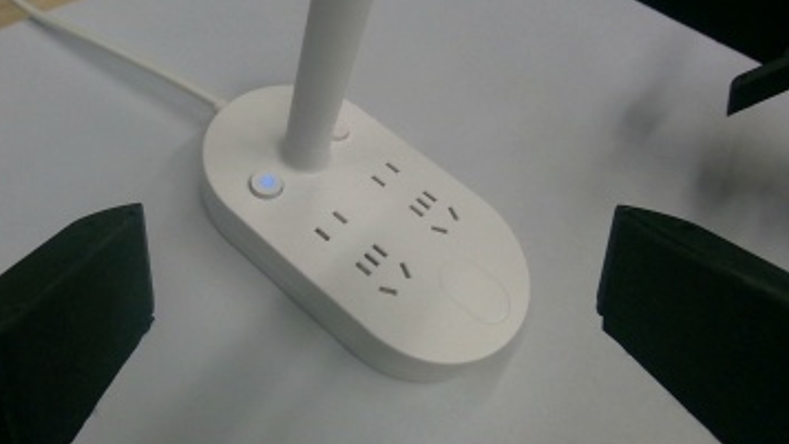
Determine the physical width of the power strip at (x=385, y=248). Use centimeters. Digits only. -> 10.0
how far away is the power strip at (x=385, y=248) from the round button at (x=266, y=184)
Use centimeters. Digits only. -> 6.3
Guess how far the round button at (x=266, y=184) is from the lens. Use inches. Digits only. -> 8.8
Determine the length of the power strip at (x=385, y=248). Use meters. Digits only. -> 0.172
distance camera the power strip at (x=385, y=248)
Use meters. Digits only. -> 0.219
